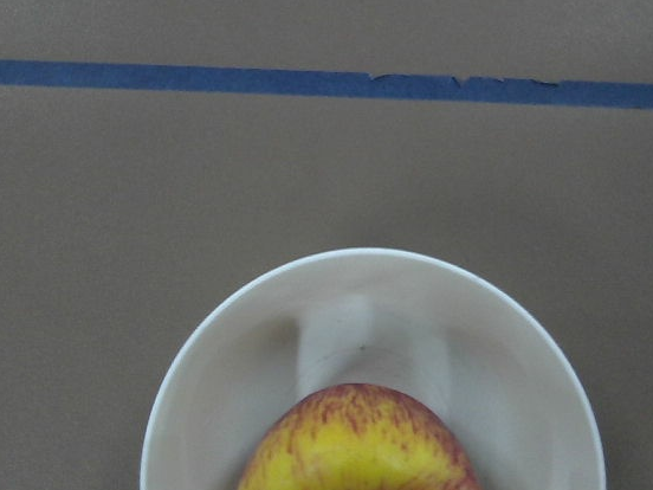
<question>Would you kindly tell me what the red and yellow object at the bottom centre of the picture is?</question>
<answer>It is an apple.</answer>
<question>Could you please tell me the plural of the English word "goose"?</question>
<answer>Geese</answer>
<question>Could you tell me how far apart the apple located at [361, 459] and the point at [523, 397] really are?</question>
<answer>6 cm</answer>
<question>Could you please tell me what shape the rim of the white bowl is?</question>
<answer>Round, like a circle</answer>
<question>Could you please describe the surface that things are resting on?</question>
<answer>A plain brownish-grey surface</answer>
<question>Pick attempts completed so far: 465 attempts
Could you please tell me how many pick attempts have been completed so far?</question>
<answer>So far, 465 pick attempts have been completed.</answer>
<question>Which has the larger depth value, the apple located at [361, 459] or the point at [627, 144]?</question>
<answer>The point at [627, 144]</answer>
